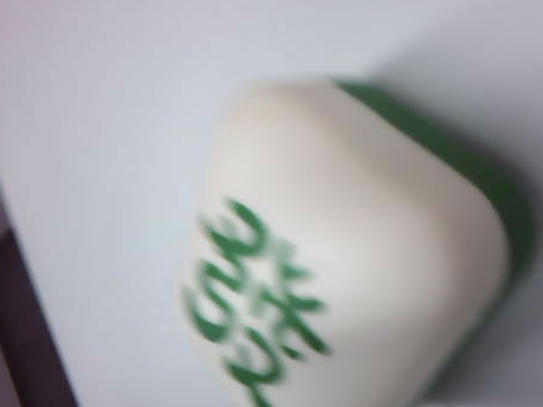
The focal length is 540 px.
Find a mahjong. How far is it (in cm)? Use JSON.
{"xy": [343, 273], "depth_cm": 11.9}
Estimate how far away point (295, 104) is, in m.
0.13
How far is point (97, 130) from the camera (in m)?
0.33
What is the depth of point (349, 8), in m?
0.18
